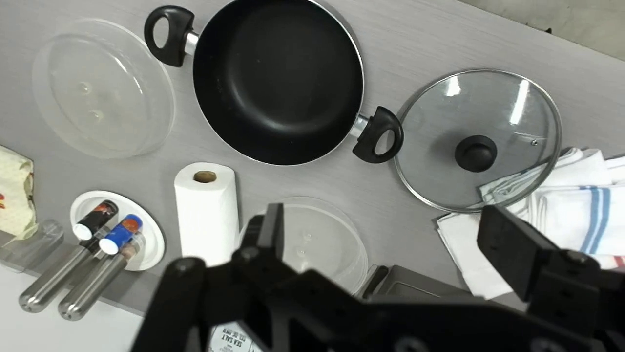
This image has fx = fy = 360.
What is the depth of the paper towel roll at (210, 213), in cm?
67.4
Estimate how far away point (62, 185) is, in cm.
82.2
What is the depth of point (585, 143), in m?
0.558
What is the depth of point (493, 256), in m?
0.149
